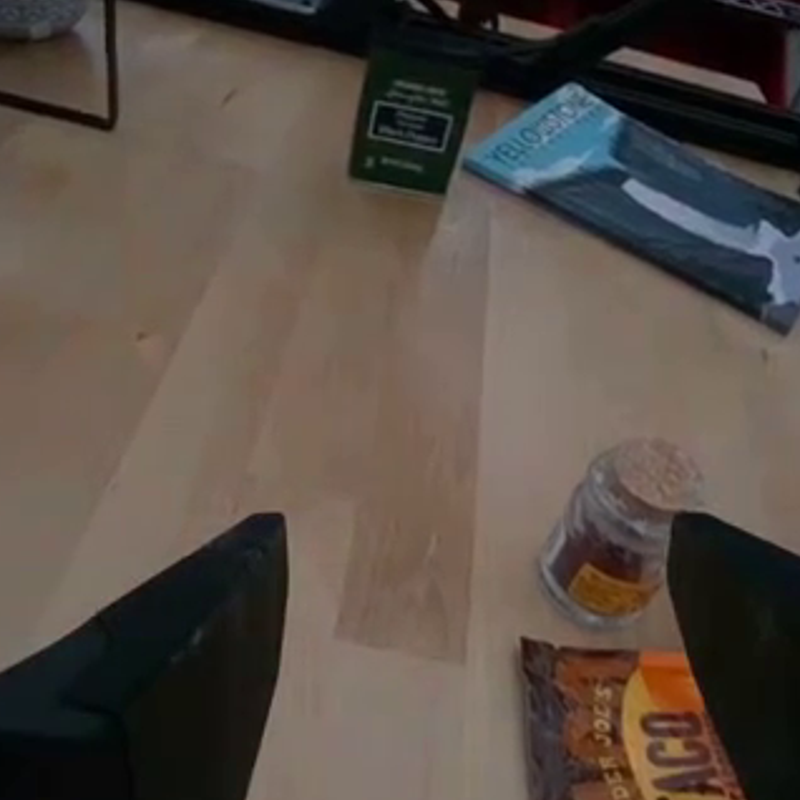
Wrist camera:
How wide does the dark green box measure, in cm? 5.9
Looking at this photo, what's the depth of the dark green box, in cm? 43.8
